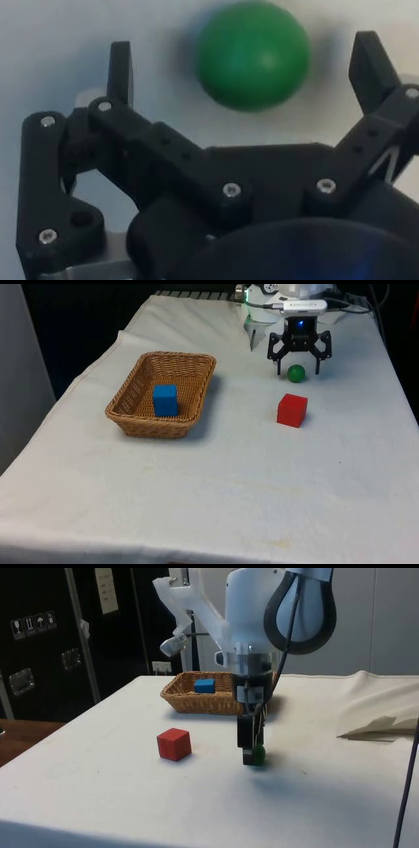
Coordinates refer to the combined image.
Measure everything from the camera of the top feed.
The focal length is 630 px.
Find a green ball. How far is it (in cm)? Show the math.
Position in the image: (254, 54)
Opposite edges: (195, 55), (310, 55)
Apparent size = 310 − 195 = 115 px
Physical size ≈ 4.3 cm
Depth = focal length × physical size ÷ apparent size = 630 × 4.3 ÷ 115 = 23.6 cm
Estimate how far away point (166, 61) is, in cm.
27.6
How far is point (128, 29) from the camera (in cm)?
26.7
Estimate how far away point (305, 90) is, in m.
0.283
